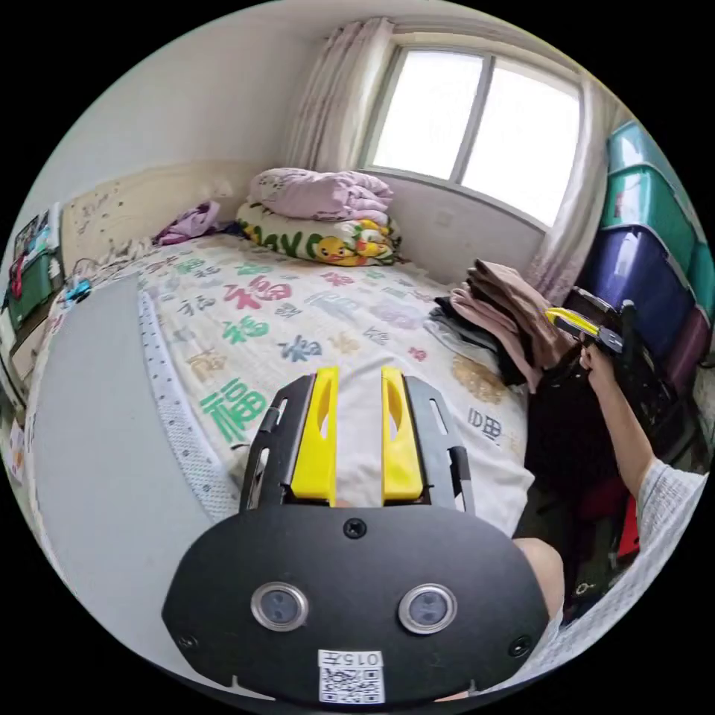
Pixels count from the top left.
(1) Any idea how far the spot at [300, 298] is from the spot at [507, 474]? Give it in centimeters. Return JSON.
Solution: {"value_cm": 70.1}
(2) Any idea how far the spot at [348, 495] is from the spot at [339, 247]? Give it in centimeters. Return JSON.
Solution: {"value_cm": 96.4}
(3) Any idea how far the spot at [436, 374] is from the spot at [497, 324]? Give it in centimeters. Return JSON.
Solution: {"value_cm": 28.4}
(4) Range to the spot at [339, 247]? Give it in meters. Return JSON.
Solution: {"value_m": 0.880}
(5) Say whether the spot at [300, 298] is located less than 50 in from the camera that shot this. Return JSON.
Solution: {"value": true}
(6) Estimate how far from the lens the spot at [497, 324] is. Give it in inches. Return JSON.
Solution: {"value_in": 22.1}
